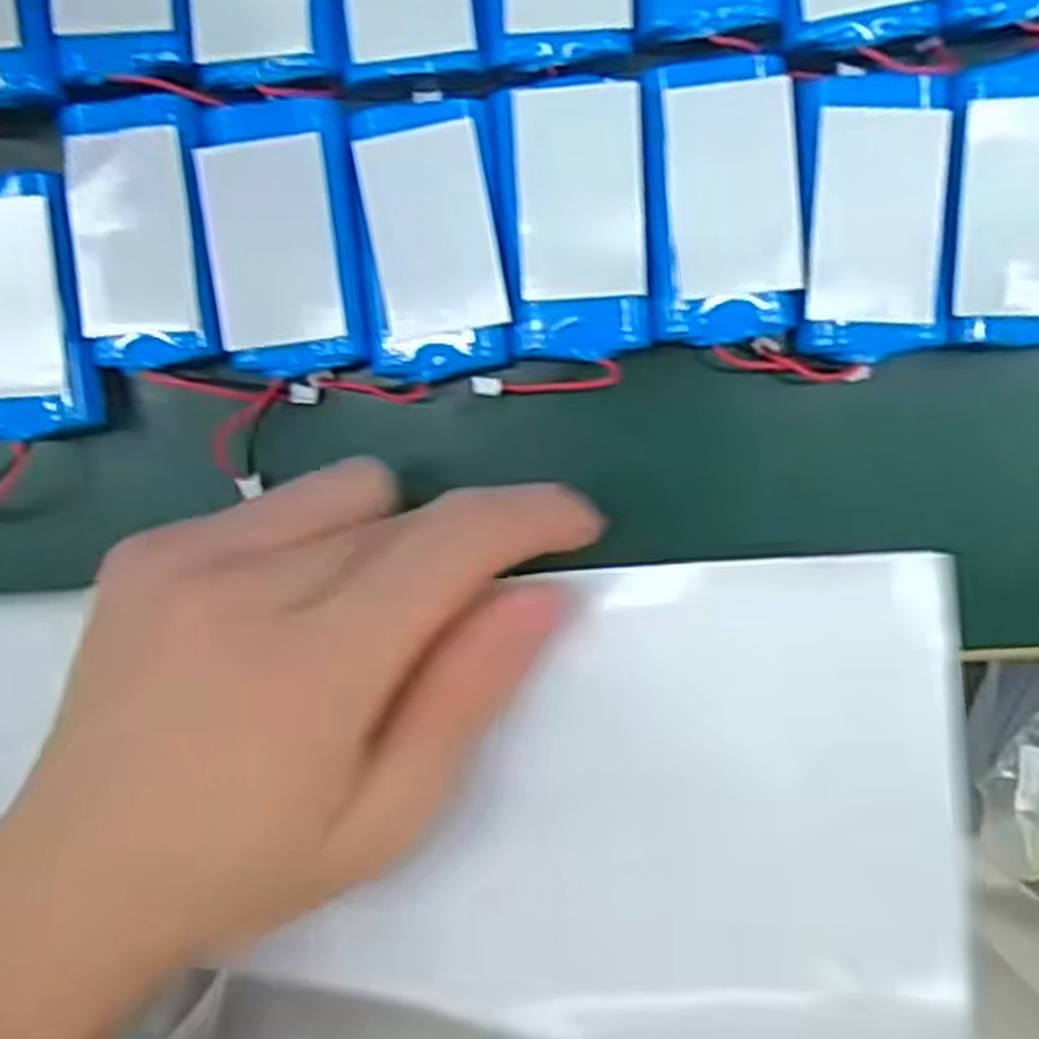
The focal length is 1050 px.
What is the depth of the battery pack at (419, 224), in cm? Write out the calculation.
Edges: (416, 103), (444, 380)
True span ≈ 7.0 cm
Apparent span = √((444 - 416)² + (380 - 103)²) = 278 px
Distance from the camera = focal length · true span / apparent span = 1050 · 7.0 / 278 = 26.4 cm
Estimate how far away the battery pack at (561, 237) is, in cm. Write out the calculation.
Edges: (564, 78), (580, 361)
True span ≈ 7.1 cm
Apparent span = √((580 - 564)² + (361 - 78)²) = 283 px
Distance from the camera = focal length · true span / apparent span = 1050 · 7.1 / 283 = 26.3 cm
